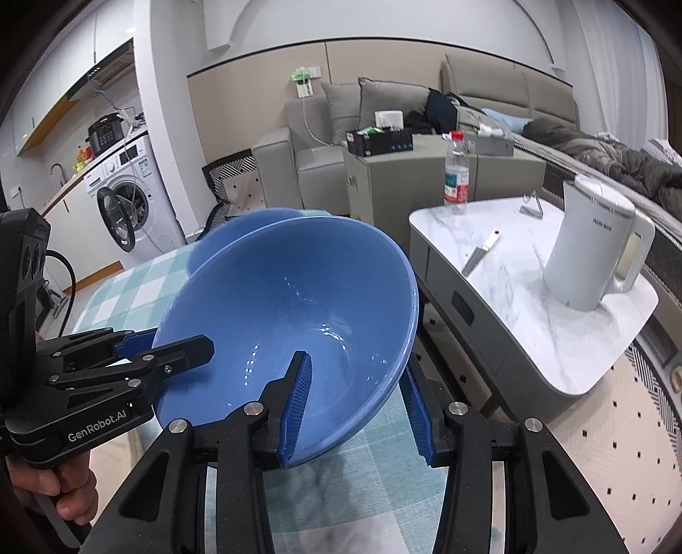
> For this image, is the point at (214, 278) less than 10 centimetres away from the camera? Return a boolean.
false
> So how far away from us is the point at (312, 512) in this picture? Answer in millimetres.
It's about 153 millimetres away.
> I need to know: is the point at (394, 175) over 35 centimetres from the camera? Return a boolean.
true
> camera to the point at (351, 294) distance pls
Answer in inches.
Estimated at 7.2 inches.
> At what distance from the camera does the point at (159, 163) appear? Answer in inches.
I'd say 42.6 inches.
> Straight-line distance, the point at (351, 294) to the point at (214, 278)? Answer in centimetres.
About 10.7 centimetres apart.
